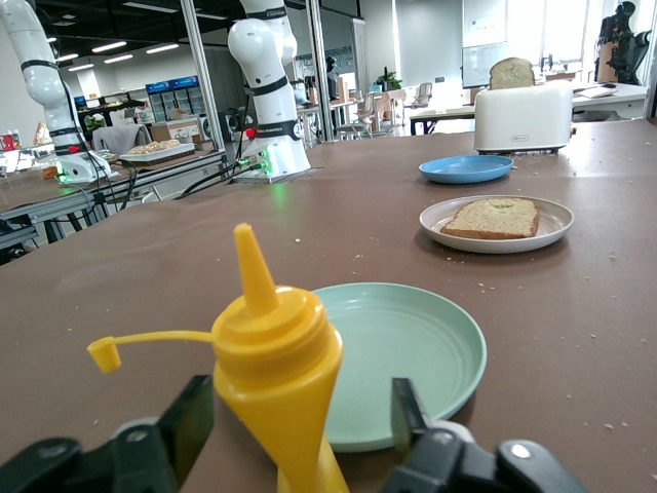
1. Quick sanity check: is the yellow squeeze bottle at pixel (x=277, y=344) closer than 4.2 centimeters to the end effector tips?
No
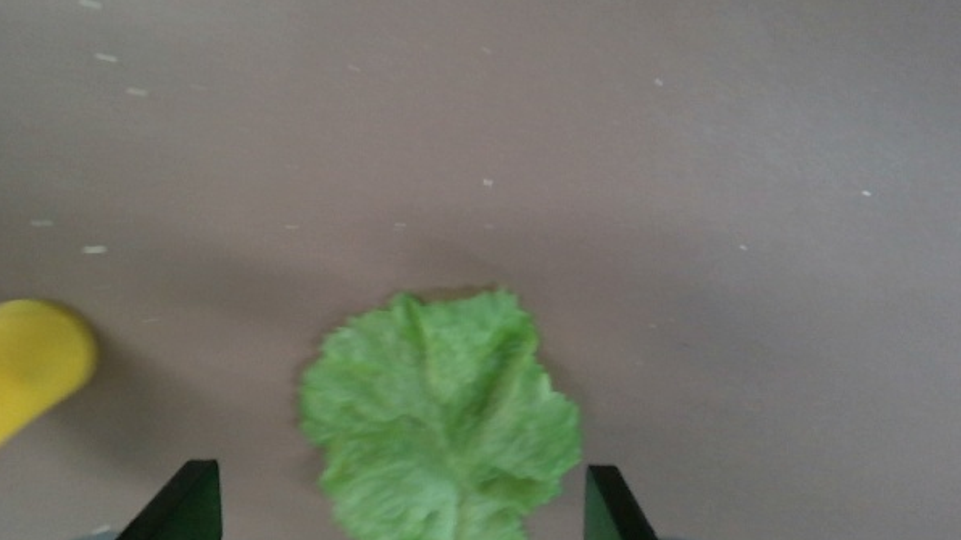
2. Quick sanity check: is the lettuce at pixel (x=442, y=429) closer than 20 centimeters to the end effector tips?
Yes
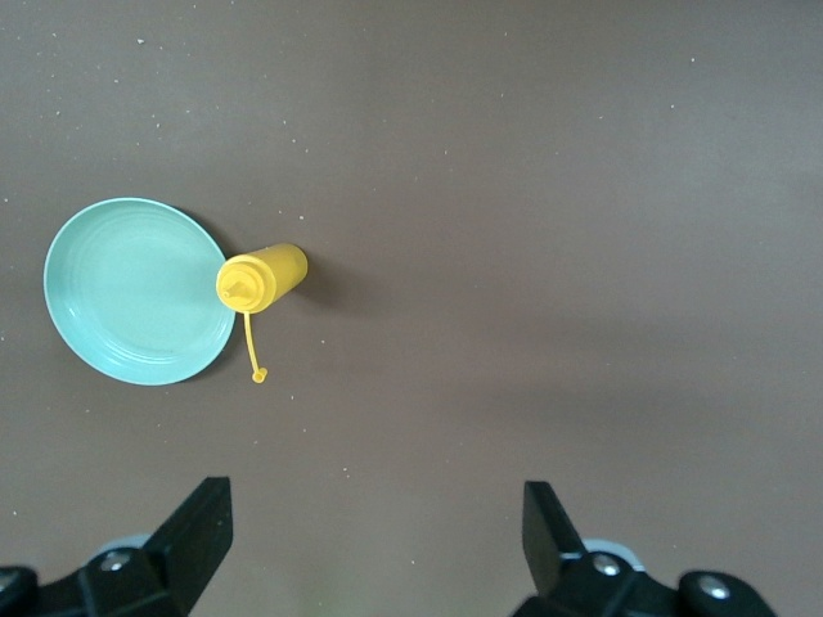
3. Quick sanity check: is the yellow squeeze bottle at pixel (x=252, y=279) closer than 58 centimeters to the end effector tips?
Yes
